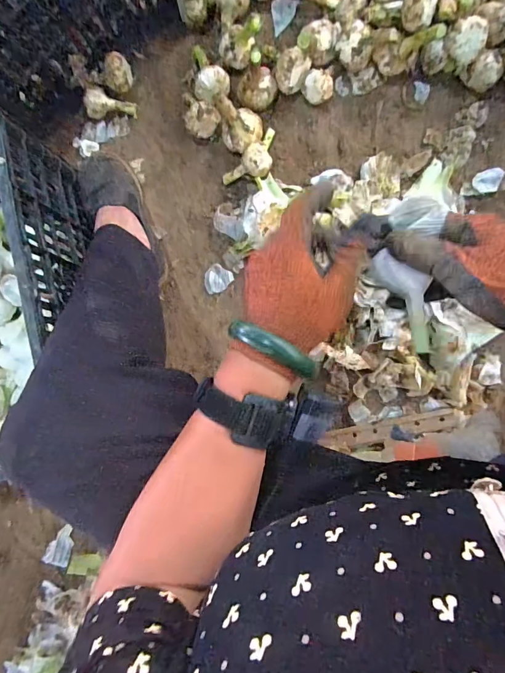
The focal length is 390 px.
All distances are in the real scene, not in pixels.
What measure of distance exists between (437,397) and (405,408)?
0.047 m

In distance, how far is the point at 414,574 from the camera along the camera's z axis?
16.4cm

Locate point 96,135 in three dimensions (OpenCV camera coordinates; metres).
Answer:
(-0.260, -0.336, 0.660)

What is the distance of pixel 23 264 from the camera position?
443mm

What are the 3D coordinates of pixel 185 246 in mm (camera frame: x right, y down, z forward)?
(-109, -145, 636)

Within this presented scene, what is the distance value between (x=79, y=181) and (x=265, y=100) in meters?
0.309

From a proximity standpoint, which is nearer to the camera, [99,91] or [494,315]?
[494,315]

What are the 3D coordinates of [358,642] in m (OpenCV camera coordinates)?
(0.039, 0.113, 0.146)

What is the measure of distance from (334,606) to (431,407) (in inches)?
18.61

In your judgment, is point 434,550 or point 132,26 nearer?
point 434,550

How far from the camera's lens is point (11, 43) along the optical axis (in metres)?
0.539

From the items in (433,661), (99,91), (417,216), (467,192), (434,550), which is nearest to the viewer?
(433,661)

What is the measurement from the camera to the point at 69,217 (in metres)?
0.580

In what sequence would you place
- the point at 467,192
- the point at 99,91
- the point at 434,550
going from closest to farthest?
the point at 434,550 → the point at 467,192 → the point at 99,91

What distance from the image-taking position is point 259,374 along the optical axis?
0.277 m

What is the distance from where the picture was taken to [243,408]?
27.1 centimetres

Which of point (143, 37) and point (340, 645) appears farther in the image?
point (143, 37)

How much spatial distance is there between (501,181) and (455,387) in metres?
0.295

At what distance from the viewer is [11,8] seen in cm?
50.1

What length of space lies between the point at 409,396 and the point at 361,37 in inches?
19.76

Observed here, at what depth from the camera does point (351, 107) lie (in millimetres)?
586

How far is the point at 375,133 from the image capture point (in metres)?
0.582

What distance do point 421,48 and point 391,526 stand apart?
2.083ft
